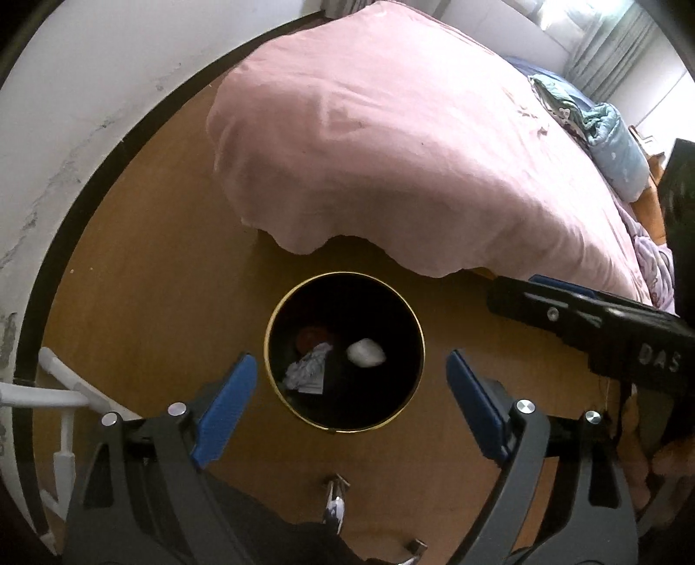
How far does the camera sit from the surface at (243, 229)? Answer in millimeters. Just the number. 645
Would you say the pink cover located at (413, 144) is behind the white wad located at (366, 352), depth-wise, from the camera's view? no
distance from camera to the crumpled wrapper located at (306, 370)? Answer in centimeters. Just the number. 47.9
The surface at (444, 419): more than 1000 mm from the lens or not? no
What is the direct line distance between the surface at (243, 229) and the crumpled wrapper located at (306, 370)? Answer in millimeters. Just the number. 393
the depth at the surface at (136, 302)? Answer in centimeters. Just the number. 50.1
